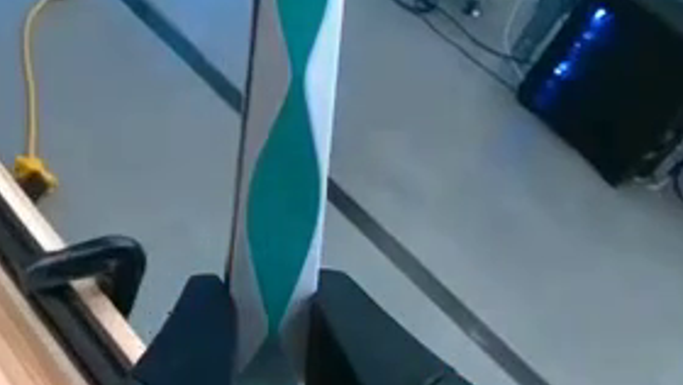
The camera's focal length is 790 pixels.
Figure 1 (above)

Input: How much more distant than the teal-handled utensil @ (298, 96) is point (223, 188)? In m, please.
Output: approx. 1.83 metres
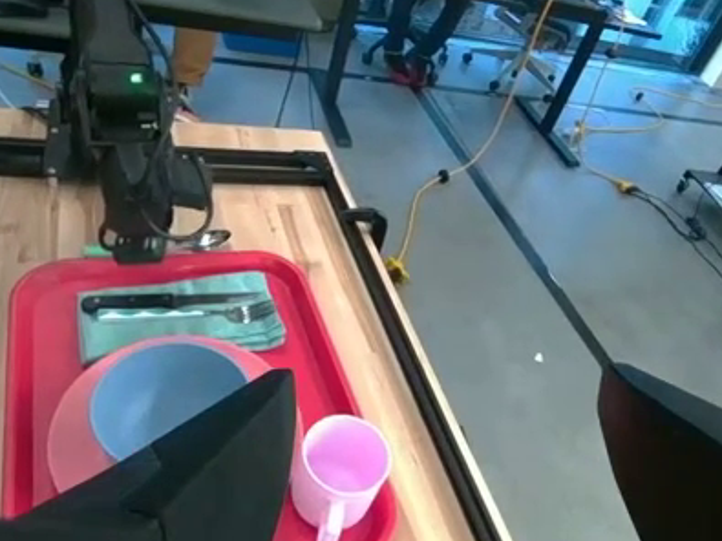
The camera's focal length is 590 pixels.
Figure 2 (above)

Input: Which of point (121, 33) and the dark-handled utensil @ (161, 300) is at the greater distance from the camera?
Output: the dark-handled utensil @ (161, 300)
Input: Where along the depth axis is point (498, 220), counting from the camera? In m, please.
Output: approx. 2.75 metres
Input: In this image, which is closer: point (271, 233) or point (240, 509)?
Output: point (240, 509)
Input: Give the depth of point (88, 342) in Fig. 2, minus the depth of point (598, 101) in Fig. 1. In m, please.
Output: -1.99 metres
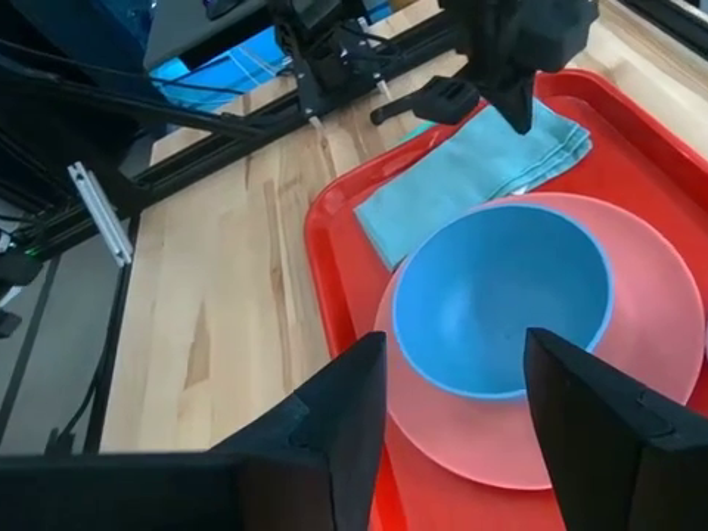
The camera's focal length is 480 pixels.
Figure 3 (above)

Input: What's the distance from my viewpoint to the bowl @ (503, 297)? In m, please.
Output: approx. 0.37 metres
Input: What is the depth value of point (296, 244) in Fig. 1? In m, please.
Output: approx. 0.10 metres
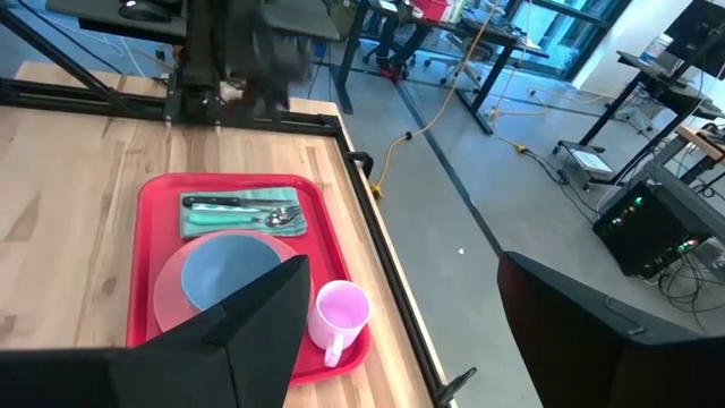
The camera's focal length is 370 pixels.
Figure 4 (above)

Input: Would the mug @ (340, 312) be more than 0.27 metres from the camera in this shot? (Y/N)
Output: Y
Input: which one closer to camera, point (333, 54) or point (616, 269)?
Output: point (616, 269)
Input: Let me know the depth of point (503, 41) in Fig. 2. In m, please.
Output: approx. 4.20 metres
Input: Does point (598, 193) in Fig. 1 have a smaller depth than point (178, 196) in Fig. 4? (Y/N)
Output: N
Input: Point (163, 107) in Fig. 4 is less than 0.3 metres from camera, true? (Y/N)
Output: N
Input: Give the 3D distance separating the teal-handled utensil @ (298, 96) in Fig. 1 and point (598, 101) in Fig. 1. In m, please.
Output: approx. 2.70 metres
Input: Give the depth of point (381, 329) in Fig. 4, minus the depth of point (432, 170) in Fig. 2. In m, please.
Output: -2.31 metres
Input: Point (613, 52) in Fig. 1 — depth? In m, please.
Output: approx. 2.62 metres
